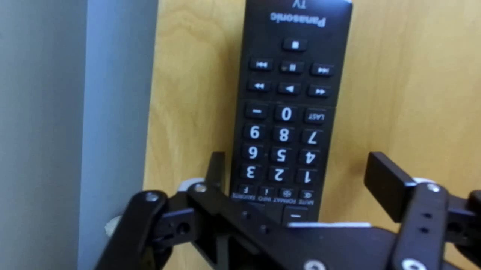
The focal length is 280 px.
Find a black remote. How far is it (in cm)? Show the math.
Position in the image: (296, 29)
Endpoints: (237, 104), (334, 114)
Apparent size = sqrt((334 - 237)**2 + (114 - 104)**2) = 98 px
Physical size ~ 4.8 cm
Depth = focal length * physical size / apparent size = 280 * 4.8 / 98 = 13.7 cm
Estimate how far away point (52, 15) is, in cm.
30.6
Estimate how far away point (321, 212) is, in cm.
17.4
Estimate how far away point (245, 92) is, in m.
0.135
